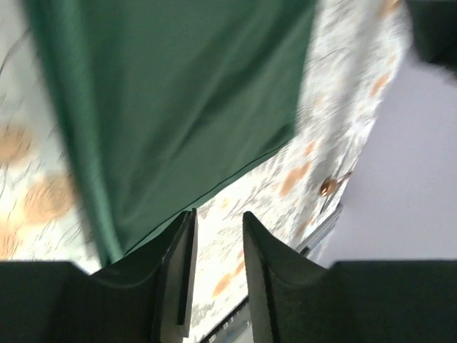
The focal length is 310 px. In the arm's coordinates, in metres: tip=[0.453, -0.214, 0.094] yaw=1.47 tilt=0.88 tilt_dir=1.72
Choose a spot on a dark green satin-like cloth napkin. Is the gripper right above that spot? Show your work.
Dark green satin-like cloth napkin: pixel (173, 73)
Where the gripper would land: (126, 156)
Gap right in the image ~ 0.039 m
Gap up in the image ~ 0.041 m
Image right, in the arm's axes = (cos(yaw), sin(yaw)) = (cos(1.47), sin(1.47)) = (0.101, 0.995)
Image up, in the arm's axes = (-sin(yaw), cos(yaw)) = (-0.995, 0.101)
Move = gap right * image right + gap up * image up = 0.039 * (0.101, 0.995) + 0.041 * (-0.995, 0.101) = (-0.037, 0.043) m
New position = tip + move = (0.453, -0.214) + (-0.037, 0.043) = (0.416, -0.171) m
Distance to move = sqrt((-0.037)**2 + 0.043**2) = 0.057 m
Lined up (within 0.02 m)? 0.057 >= 0.02, so no
